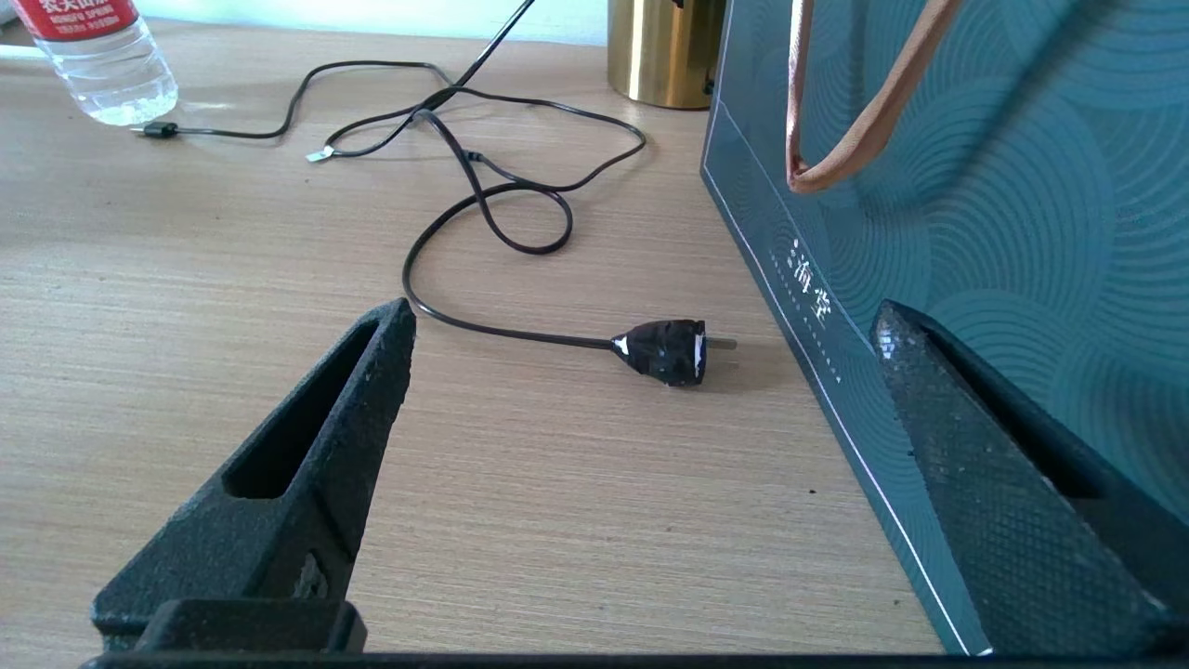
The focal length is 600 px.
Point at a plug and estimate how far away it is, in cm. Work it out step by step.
Pixel: (662, 347)
Edges: (673, 320), (673, 386)
Size in the image = 386 - 320 = 66 px
Actual size ≈ 3.1 cm
Distance from the camera = focal length × actual size / size in the image = 600 × 3.1 / 66 = 28.2 cm
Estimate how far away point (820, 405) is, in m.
0.277
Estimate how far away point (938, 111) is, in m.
0.183
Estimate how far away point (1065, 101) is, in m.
0.142
